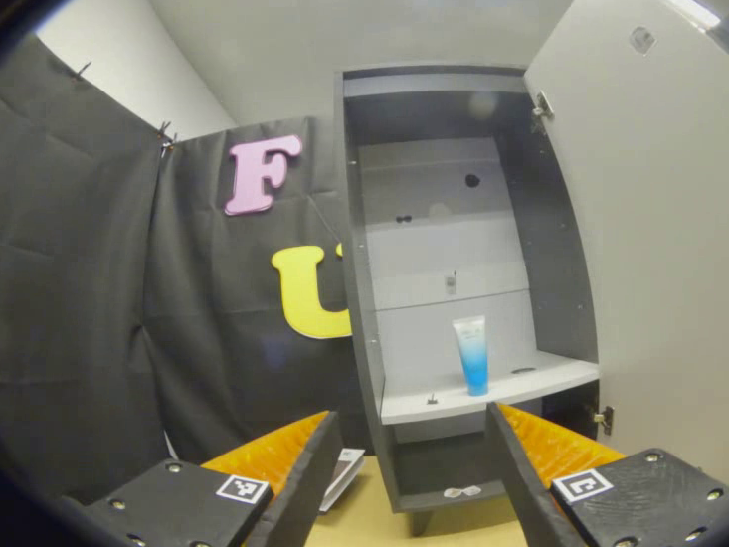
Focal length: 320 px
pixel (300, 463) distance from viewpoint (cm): 9.9
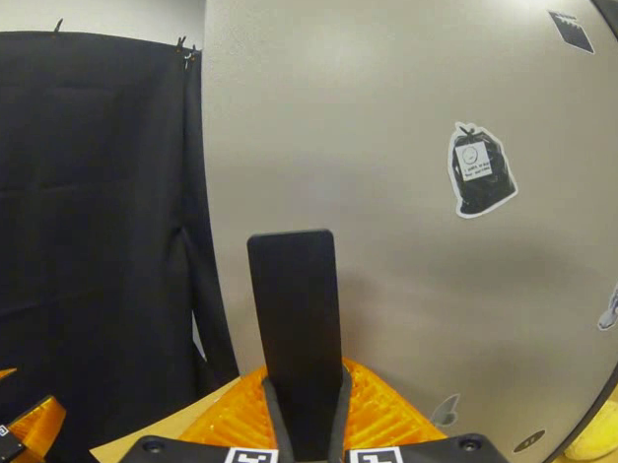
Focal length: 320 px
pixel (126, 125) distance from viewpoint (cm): 65.8
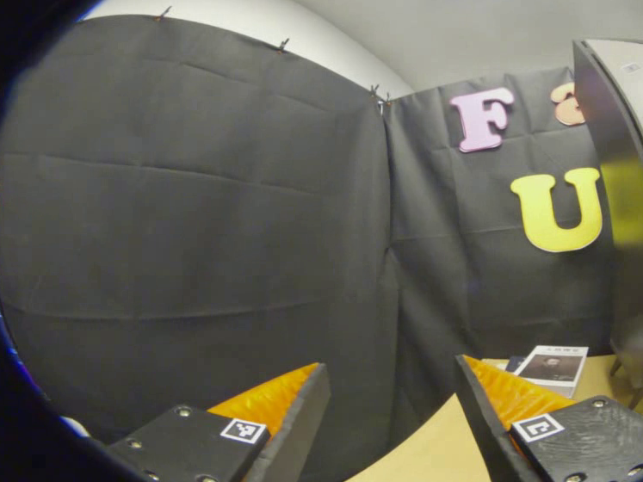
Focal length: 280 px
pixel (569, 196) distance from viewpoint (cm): 70.0
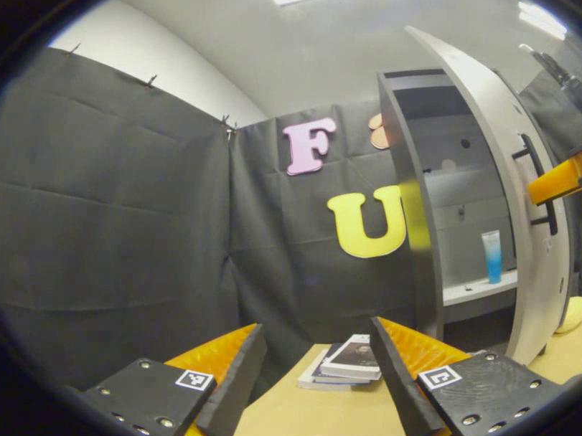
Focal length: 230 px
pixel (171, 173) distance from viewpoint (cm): 94.9
